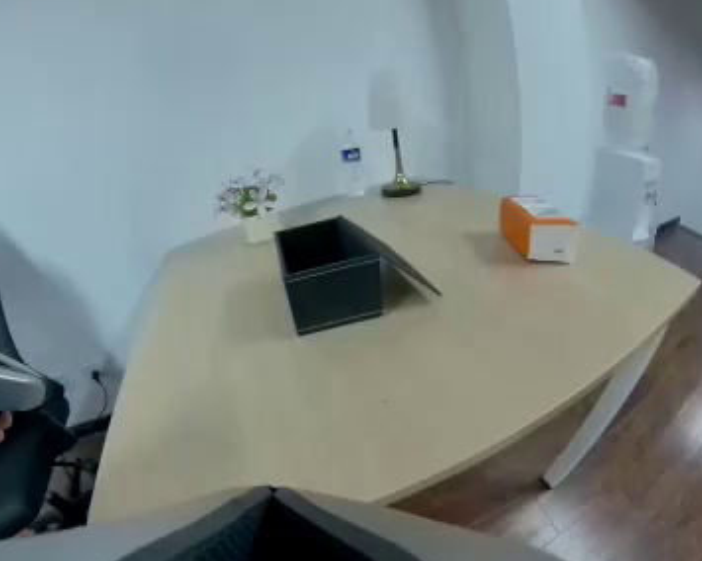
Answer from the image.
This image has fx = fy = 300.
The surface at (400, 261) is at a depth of 405 mm.
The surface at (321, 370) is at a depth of 327 mm.
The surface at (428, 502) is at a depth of 220 mm.
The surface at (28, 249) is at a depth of 676 mm.
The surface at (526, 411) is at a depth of 252 mm.
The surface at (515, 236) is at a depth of 547 mm.
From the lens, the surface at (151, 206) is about 845 mm away.
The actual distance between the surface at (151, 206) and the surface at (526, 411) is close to 1068 mm.
